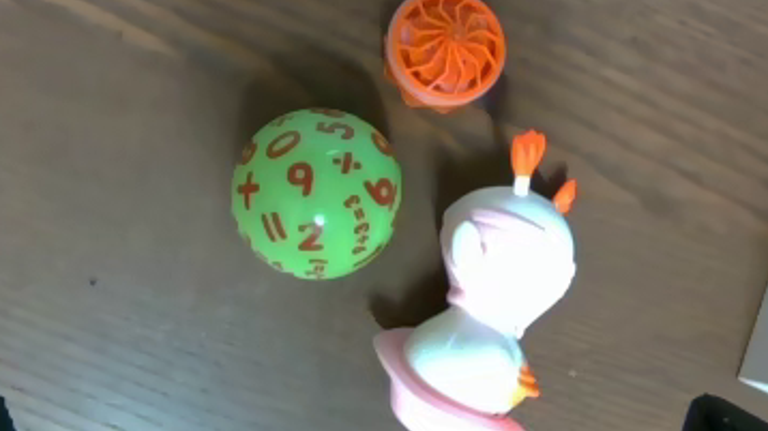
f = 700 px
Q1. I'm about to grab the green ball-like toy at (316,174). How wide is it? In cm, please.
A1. 6.1 cm.

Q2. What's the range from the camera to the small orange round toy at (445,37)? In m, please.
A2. 0.296 m.

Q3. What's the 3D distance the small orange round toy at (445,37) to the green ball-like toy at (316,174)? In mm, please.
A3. 97 mm.

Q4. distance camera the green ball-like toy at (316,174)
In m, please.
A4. 0.242 m.

